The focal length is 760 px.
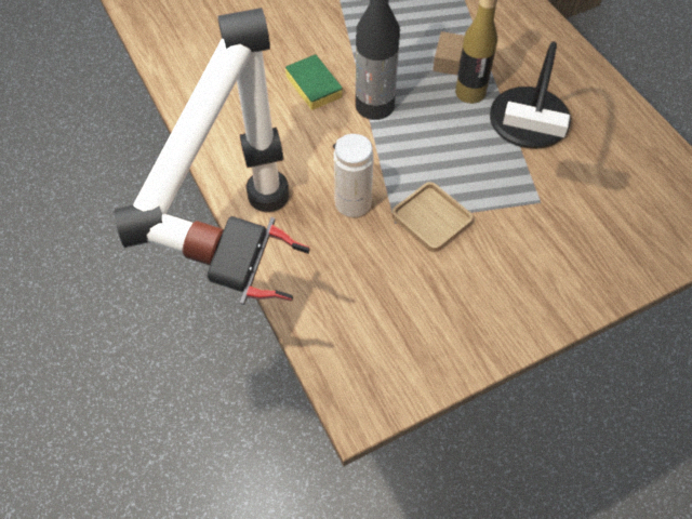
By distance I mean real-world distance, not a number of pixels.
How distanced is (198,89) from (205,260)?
0.760 feet

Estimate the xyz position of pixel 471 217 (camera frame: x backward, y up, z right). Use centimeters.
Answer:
(-130.1, 7.1, 21.6)

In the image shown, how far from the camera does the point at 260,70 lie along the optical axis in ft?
3.543

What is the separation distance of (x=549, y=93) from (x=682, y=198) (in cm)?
31.3

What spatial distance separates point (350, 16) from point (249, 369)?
1.056 m

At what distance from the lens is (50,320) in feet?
7.444

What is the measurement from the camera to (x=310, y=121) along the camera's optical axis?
1.438m

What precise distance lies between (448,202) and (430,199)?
1.21 inches

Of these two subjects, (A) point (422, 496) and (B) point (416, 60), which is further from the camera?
(A) point (422, 496)

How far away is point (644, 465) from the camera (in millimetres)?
2036

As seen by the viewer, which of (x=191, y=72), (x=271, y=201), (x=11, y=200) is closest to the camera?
(x=271, y=201)

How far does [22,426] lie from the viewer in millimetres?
2096

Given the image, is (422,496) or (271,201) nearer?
(271,201)

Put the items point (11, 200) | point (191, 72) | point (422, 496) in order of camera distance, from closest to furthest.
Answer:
point (191, 72) → point (422, 496) → point (11, 200)

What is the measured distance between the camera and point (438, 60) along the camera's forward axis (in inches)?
58.19

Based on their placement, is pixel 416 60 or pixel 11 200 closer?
pixel 416 60

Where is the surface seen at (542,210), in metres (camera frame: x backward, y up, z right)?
(-1.329, 0.086, 0.343)

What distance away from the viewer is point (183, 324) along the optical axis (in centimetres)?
226.1

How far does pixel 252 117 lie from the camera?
3.758 ft

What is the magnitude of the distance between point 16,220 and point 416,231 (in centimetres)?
167.4

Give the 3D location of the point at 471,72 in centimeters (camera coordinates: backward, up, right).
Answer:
(-139.5, 34.3, 23.1)

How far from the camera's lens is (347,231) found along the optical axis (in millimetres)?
1305

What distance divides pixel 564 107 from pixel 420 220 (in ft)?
1.237
